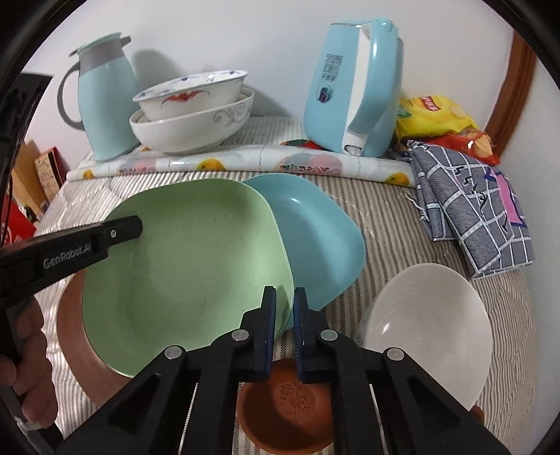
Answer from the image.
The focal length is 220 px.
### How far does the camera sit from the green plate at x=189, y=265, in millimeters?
162 mm

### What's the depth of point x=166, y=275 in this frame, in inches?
6.2 in

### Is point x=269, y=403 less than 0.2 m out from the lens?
yes

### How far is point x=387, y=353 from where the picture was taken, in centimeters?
6.3 cm

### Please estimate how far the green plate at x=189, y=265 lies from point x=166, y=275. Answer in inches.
0.9 in

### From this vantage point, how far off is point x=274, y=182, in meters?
0.219 m

